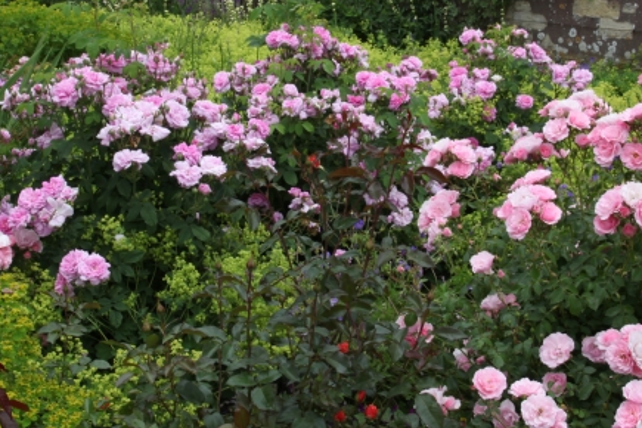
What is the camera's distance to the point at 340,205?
3326 millimetres

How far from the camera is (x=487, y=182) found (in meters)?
2.96

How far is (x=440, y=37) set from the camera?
8.51 meters

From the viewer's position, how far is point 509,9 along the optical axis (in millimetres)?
8390

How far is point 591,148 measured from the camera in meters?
2.79

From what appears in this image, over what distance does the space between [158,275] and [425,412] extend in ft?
5.58

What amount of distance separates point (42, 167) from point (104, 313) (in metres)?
0.62

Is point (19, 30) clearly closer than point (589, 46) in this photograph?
Yes

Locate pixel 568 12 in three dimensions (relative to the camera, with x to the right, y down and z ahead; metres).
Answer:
(2.11, -1.71, 8.02)

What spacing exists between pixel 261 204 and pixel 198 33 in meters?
3.30

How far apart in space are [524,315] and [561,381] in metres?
0.22

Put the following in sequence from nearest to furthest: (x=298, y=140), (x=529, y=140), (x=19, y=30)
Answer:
1. (x=529, y=140)
2. (x=298, y=140)
3. (x=19, y=30)

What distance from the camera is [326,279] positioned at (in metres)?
2.17

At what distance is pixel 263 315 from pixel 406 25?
6474 millimetres

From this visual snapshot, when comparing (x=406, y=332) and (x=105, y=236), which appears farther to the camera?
(x=105, y=236)

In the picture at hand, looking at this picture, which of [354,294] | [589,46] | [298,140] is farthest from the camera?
[589,46]

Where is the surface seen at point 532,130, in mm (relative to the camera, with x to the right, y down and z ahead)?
(996, -394, 4476)

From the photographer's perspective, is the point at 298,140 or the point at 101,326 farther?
the point at 298,140

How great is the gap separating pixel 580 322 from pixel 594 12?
5.97 meters

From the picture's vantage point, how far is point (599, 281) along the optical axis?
231 cm

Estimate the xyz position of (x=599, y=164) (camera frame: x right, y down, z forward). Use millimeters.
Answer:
(714, -127, 2433)

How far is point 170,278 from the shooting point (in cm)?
295

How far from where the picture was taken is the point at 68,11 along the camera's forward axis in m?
5.89
